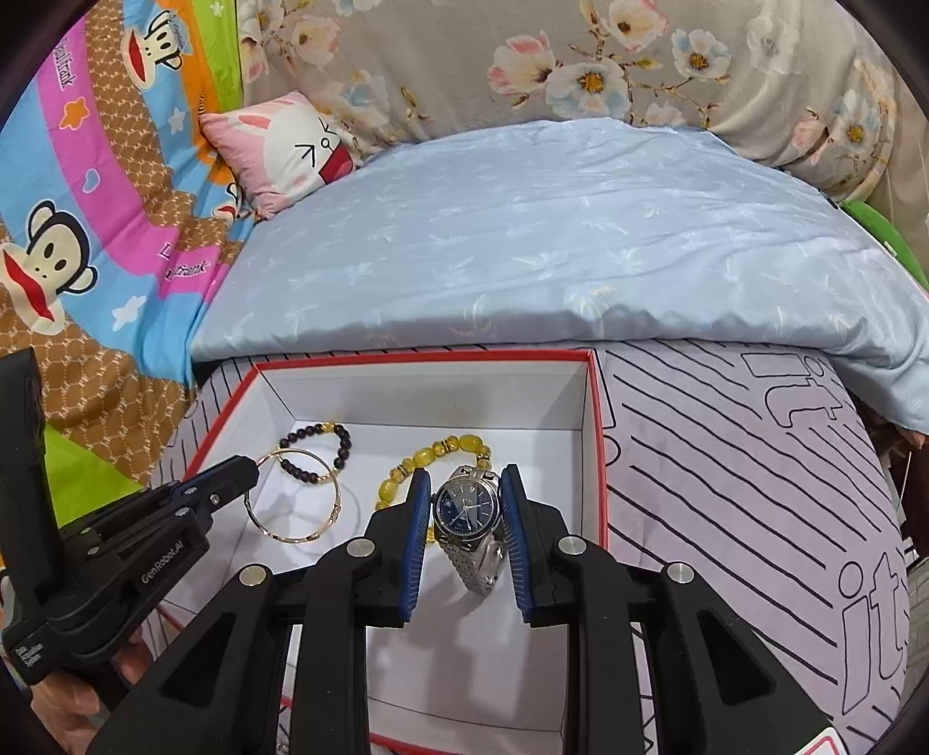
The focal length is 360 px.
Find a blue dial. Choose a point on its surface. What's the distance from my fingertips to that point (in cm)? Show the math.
Where the fingertips would meet: at (469, 490), depth ~ 12.9 cm
Blue dial: at (465, 504), depth ~ 11.5 cm
Forward = object depth - fingertip depth = 11.5 - 12.9 = -1.4 cm
Right of the fingertips ~ -0.1 cm
Down from the fingertips ~ 0.1 cm
Straight-line distance = sqrt(forward**2 + right**2 + down**2) = sqrt((-1.4)**2 + (-0.1)**2 + 0.1**2) = 1.4 cm
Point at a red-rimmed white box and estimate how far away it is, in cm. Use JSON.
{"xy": [465, 680], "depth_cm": 13.2}
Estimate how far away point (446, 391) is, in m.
0.216
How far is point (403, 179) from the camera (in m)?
0.611
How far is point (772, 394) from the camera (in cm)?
19.9
